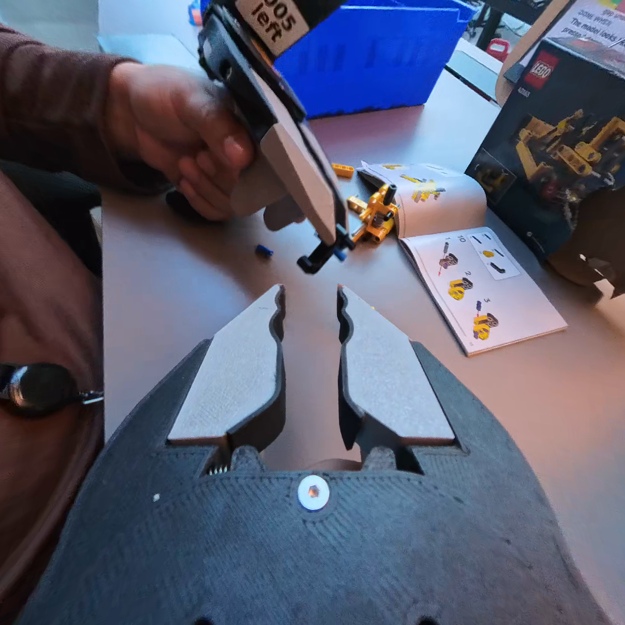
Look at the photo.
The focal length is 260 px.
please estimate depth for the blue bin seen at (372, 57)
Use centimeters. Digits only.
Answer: 31.7
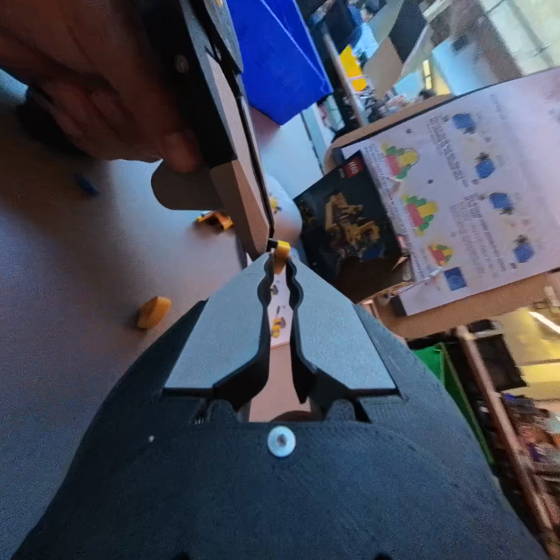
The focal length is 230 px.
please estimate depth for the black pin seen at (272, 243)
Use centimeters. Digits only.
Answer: 15.0
